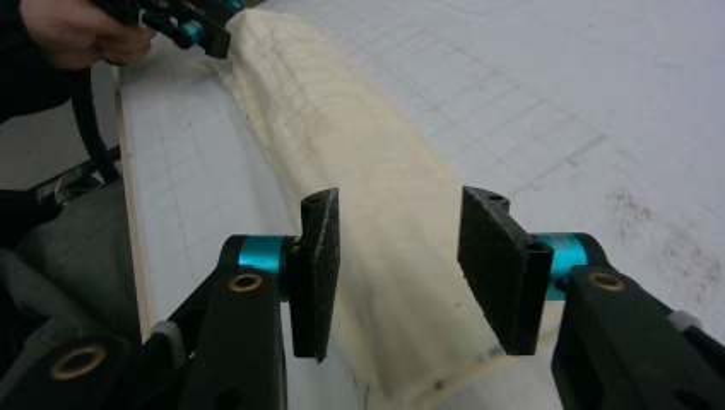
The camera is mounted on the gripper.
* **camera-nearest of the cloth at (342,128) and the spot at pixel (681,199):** the spot at pixel (681,199)
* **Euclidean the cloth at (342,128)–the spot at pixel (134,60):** 236 millimeters
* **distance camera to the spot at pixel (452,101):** 226 millimeters
